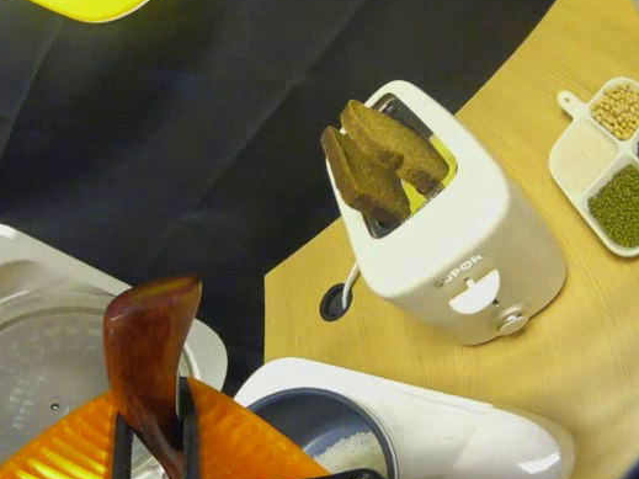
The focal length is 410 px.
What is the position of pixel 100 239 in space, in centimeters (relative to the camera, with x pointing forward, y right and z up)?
(75.9, -46.9, -0.4)

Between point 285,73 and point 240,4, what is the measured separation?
0.140m

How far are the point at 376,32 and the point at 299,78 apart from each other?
0.154m

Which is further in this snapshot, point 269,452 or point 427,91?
point 427,91

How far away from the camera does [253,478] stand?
0.082 metres

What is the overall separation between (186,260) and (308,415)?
58.9 centimetres

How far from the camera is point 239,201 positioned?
0.725 m

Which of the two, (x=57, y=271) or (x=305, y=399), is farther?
(x=305, y=399)

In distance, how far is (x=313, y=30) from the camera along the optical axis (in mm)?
528

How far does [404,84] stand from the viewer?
373 mm

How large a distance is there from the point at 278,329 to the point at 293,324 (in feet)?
0.128

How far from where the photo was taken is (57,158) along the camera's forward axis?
604mm

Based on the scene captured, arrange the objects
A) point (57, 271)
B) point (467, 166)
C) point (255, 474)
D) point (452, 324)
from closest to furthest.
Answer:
point (255, 474)
point (57, 271)
point (467, 166)
point (452, 324)

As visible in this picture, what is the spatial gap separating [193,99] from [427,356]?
1.774 feet

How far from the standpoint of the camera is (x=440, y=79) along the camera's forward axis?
0.599 meters

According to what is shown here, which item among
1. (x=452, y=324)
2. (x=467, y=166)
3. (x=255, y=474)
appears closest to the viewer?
(x=255, y=474)

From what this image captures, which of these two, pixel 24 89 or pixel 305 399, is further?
pixel 24 89

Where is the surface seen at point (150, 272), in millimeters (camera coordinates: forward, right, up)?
(840, -380, -90)

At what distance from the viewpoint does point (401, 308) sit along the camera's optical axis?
299 mm

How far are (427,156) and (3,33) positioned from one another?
68.2 cm

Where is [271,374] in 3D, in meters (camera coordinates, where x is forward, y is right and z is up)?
(0.373, -0.038, -0.151)

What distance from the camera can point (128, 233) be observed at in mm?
755

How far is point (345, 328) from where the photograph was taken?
55.0 cm
